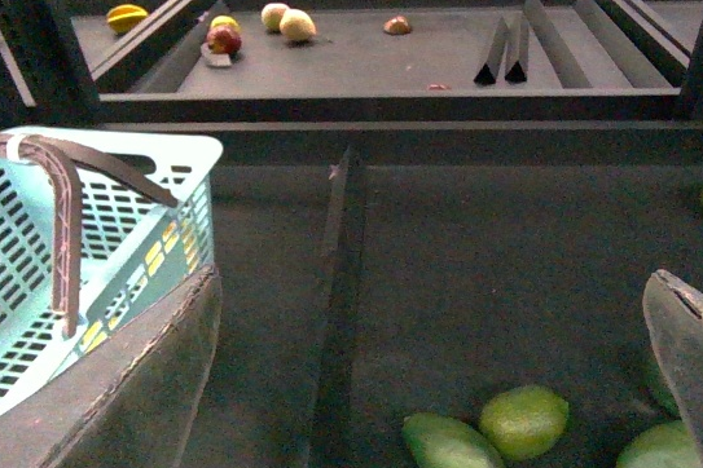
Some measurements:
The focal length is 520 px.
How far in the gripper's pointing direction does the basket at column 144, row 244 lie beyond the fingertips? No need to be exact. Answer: About 0.27 metres
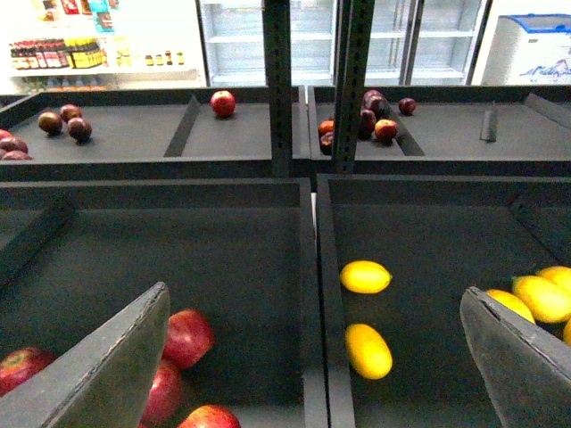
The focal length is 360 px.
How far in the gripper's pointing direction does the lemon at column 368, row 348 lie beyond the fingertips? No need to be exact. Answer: About 0.26 metres
